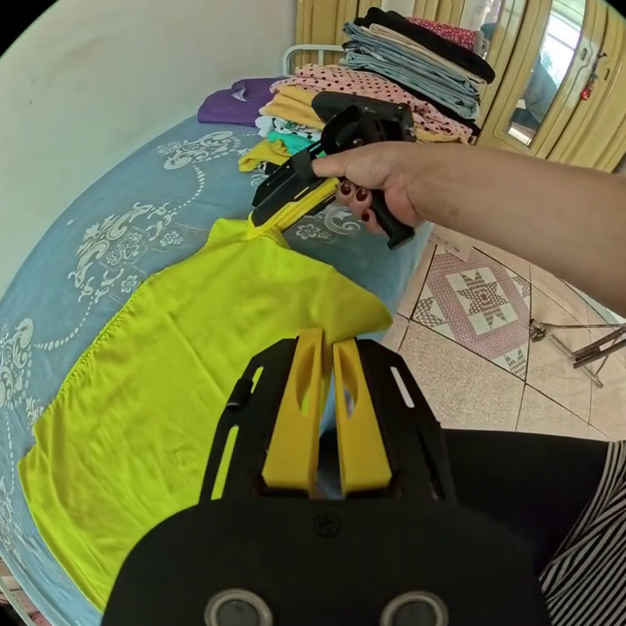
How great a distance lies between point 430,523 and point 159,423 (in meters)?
0.329

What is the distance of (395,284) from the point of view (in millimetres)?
378

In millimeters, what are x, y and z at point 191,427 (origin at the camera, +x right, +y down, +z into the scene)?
(-152, 136, 258)

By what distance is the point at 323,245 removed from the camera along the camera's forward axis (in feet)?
1.314

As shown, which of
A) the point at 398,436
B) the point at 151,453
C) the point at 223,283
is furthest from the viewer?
the point at 223,283

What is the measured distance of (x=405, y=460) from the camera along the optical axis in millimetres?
60

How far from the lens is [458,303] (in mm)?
1011

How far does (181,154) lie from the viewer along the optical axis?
23.81 inches

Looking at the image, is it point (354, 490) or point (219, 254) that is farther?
point (219, 254)

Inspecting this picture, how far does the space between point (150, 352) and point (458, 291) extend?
3.918 feet

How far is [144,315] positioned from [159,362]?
8.8 centimetres

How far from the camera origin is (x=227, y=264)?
1.170ft

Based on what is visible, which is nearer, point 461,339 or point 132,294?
point 132,294

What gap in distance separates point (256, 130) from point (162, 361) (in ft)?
2.393

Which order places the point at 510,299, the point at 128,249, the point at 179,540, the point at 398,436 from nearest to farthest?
the point at 179,540
the point at 398,436
the point at 128,249
the point at 510,299

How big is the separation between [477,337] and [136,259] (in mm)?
1230

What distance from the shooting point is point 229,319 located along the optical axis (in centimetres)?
32.1

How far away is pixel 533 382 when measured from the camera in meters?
0.847

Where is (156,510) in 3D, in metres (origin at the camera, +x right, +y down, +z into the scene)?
(-0.202, 0.238, 0.203)

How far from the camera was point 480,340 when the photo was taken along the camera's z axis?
93.4cm

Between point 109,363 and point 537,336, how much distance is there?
1641 mm

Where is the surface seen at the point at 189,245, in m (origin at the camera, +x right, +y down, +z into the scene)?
(-0.229, -0.130, 0.419)

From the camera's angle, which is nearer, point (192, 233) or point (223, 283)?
point (223, 283)
